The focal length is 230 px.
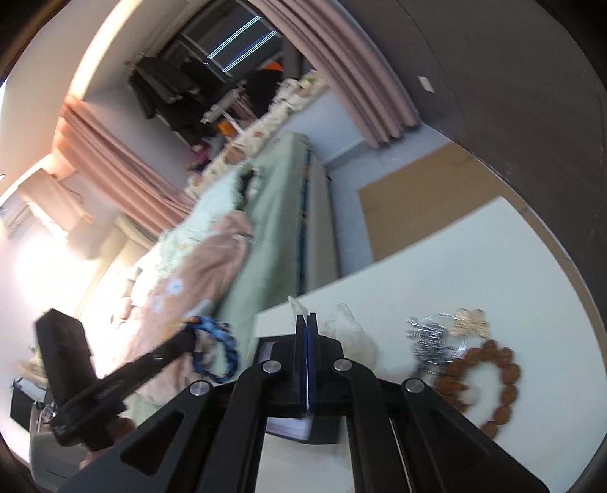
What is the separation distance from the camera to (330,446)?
7.48 inches

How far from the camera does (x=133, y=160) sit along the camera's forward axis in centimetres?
154.3

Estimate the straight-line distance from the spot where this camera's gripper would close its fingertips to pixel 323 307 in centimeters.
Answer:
20.4

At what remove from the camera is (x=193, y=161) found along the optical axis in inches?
88.62

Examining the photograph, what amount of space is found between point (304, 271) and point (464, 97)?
947 mm

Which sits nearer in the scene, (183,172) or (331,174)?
(331,174)

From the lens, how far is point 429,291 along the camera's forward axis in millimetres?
235

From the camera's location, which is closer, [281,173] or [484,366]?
[484,366]

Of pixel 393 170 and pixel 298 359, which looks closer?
pixel 298 359

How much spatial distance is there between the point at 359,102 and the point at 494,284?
1.45 meters

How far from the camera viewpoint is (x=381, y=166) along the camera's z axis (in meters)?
1.34

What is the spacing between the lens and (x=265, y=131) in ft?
4.96

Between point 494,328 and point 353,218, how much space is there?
3.569ft

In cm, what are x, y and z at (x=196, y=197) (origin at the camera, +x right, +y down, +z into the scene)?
(-96.2, -56.9, 190.7)

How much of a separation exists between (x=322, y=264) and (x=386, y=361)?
1.899ft

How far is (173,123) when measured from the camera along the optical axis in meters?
1.61

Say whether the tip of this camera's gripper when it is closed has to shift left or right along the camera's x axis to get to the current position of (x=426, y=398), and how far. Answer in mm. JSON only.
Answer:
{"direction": "right", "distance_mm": 40}

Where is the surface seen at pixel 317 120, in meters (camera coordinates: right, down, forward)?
(0.106, -0.987, 1.442)

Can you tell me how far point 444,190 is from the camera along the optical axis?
877 mm

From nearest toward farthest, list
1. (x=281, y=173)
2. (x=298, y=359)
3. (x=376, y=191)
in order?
(x=298, y=359) → (x=281, y=173) → (x=376, y=191)

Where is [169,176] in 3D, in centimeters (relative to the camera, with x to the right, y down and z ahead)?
(-128.7, -80.2, 188.2)

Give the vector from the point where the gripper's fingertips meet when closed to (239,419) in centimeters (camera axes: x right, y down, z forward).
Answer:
(-2.0, 1.1, -7.4)

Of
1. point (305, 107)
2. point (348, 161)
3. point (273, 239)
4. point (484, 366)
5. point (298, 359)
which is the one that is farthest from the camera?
point (348, 161)

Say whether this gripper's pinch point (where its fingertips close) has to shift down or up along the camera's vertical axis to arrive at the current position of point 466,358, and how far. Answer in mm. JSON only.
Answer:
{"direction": "down", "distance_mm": 51}

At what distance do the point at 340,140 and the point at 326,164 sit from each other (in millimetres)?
218

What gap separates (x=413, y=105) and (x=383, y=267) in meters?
1.58

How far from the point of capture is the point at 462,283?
0.21m
